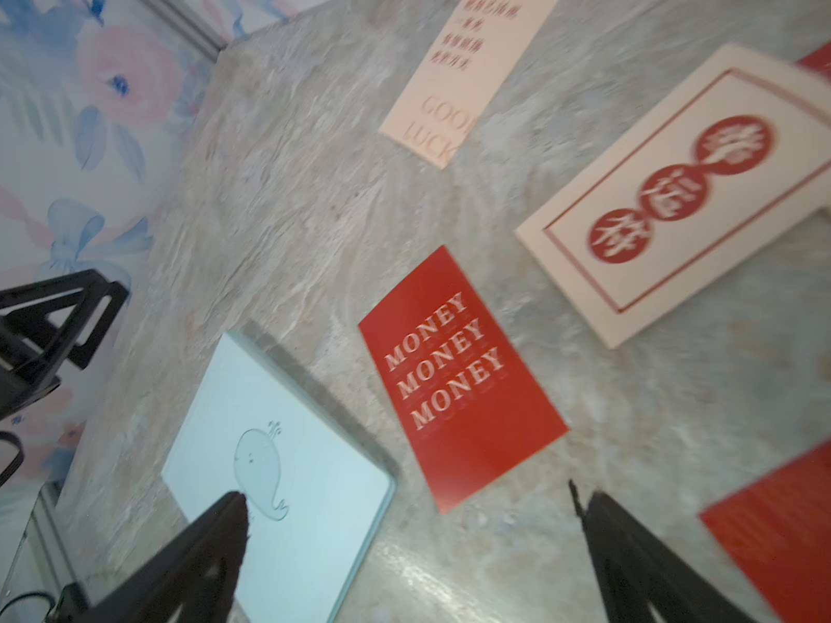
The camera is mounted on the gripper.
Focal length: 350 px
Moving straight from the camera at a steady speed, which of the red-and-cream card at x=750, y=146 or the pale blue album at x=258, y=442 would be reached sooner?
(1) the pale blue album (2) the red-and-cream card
2

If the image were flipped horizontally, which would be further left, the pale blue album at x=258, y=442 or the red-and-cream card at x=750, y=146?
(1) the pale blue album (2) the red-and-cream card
2

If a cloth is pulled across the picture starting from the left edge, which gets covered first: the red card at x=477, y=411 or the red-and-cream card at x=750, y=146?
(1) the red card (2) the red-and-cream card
1

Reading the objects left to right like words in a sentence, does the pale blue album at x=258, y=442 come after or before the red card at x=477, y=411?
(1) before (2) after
1

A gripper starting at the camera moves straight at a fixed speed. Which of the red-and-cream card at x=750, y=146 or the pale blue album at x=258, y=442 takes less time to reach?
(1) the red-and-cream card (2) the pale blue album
1

